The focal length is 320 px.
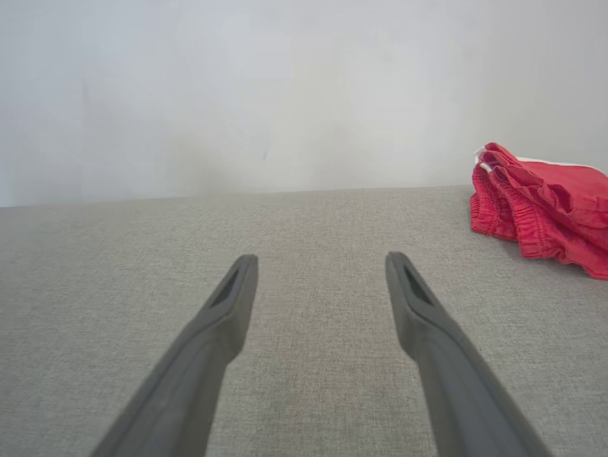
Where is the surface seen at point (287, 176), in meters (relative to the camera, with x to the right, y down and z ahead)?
(-0.027, -0.091, 0.572)

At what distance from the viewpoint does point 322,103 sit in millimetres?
508

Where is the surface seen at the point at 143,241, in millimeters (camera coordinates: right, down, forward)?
(-156, 13, 328)

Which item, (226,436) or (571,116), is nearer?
(226,436)

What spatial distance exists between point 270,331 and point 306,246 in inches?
3.84

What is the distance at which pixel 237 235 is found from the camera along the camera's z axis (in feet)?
1.047

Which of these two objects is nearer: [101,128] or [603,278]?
[603,278]

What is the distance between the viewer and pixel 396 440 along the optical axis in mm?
146

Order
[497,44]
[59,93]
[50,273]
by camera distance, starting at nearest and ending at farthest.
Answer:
1. [50,273]
2. [497,44]
3. [59,93]

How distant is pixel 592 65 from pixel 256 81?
19.30 inches

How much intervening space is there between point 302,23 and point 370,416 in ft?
1.605

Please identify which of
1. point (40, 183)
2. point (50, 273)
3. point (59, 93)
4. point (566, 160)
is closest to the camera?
point (50, 273)

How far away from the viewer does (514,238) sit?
259mm

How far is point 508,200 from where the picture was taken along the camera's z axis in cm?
25.7

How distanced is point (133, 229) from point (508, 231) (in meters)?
0.368

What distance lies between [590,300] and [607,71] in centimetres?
43.2

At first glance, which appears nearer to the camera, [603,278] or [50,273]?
[603,278]

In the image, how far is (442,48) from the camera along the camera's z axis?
450mm

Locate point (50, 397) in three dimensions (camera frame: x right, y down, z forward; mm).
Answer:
(-150, 99, 189)

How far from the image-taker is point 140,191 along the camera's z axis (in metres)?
0.624

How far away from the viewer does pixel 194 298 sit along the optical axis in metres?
0.245

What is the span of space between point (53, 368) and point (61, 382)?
0.015 meters

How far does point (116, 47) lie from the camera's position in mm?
511
